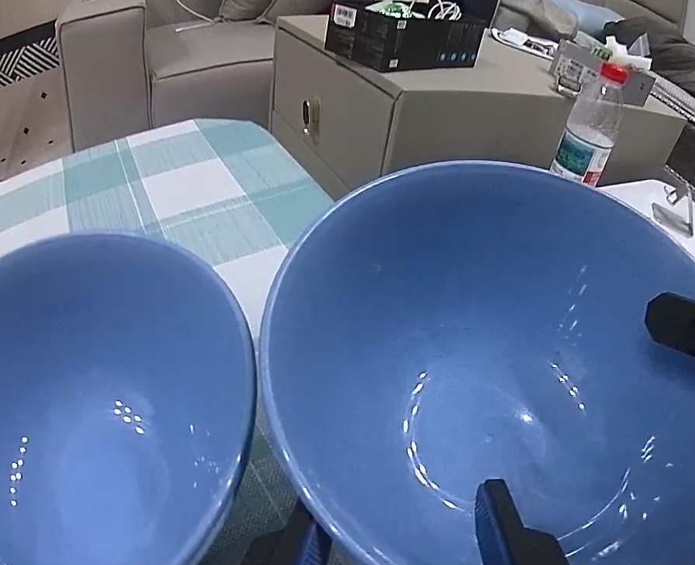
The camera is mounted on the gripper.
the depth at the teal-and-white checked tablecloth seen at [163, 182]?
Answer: Close to 40 centimeters.
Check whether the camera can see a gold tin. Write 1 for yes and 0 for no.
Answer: 0
